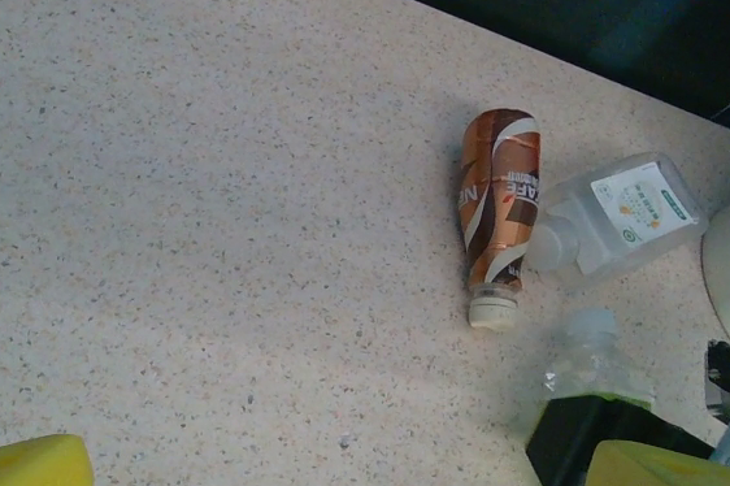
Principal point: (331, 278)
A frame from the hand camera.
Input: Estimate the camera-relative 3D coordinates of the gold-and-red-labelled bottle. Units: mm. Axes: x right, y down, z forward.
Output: (123, -87, 366)
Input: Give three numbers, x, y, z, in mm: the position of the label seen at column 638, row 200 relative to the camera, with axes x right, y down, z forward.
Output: (249, -63, 405)
